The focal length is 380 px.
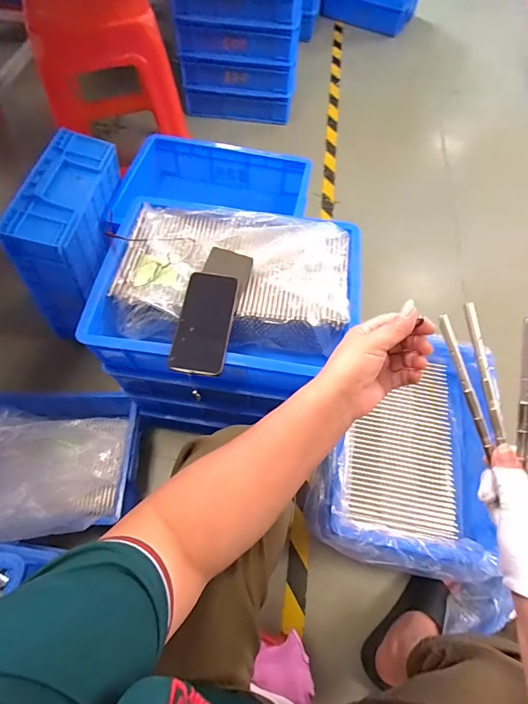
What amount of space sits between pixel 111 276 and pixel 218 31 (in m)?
1.09

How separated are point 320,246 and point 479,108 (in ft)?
5.21

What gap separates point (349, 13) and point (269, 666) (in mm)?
2383

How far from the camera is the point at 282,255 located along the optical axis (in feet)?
2.08

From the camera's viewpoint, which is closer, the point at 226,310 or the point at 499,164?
the point at 226,310

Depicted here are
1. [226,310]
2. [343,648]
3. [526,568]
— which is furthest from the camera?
[343,648]

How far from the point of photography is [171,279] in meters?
0.61

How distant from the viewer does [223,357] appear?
52.5 centimetres

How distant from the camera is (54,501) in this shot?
66.0 cm

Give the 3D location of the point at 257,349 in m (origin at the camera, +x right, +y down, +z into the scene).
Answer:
(-0.012, -0.005, 0.654)

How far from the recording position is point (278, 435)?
0.34 metres

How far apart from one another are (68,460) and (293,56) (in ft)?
4.56

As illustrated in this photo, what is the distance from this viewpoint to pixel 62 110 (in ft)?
3.46

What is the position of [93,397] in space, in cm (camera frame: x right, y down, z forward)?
(-36.5, 9.7, 80.7)

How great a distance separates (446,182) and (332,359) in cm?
126.9

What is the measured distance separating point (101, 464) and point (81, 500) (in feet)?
0.24

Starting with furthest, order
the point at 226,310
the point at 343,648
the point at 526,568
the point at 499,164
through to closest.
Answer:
1. the point at 499,164
2. the point at 343,648
3. the point at 226,310
4. the point at 526,568

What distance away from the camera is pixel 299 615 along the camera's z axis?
0.73 metres

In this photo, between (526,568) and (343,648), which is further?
(343,648)

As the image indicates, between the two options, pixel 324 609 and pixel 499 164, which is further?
pixel 499 164

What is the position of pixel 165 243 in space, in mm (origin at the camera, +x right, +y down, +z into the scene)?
(-166, -183, 637)

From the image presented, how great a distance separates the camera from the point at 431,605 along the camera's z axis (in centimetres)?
68.2

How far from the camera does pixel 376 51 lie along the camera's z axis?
1737 mm
